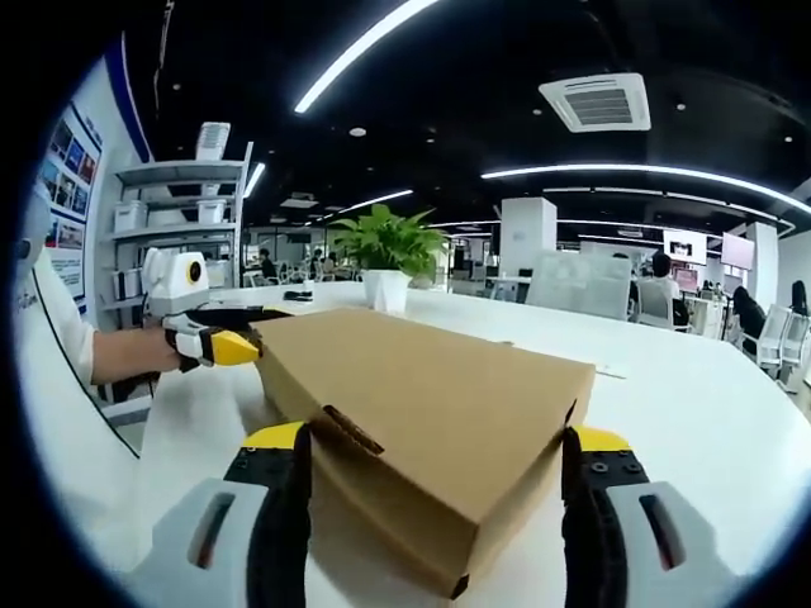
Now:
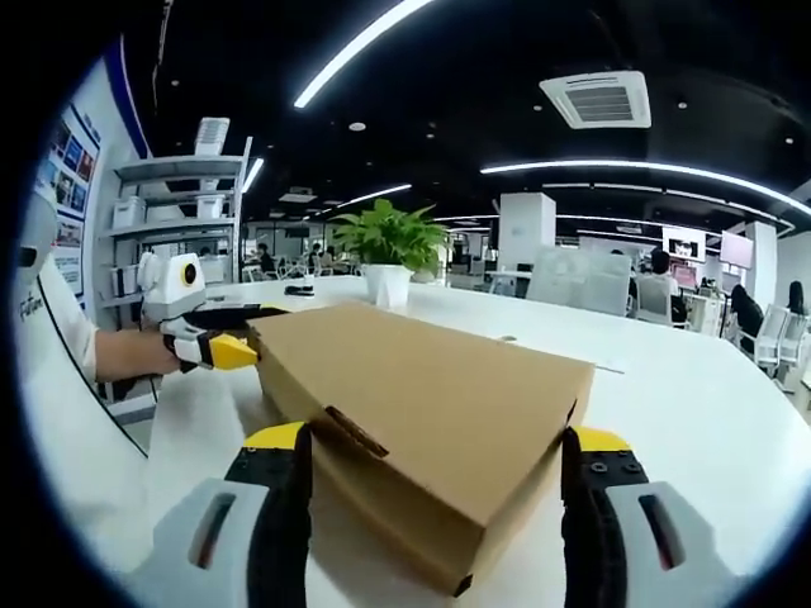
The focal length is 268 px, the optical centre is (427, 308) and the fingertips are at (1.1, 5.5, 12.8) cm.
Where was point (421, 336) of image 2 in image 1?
[420, 339]
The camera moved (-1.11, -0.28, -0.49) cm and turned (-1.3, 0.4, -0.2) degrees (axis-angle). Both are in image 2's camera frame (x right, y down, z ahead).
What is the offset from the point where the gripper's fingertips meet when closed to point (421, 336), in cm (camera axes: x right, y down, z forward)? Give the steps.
Same point in image 1: (420, 339)
Lens distortion: small
Corrected for the turn = (420, 339) rotated by (1.3, -0.4, 0.2) degrees = (418, 333)
Parallax in x = 418 - 421 = -3 px, too small to triangulate
Estimated depth: about 20.8 cm
Right of the camera = (x - centre x) * depth / focal length = (421 - 427) * 20.8 / 268 = -0.5 cm
Down from the camera = (y - centre y) * depth / focal length = (336 - 308) * 20.8 / 268 = 2.2 cm
Offset = (right, down, depth) - fingertips = (-0.5, 2.2, 20.8) - (1.1, 5.5, 12.8) = (-1.6, -3.3, 8.0) cm
Would the fingertips close on that exact spot? no
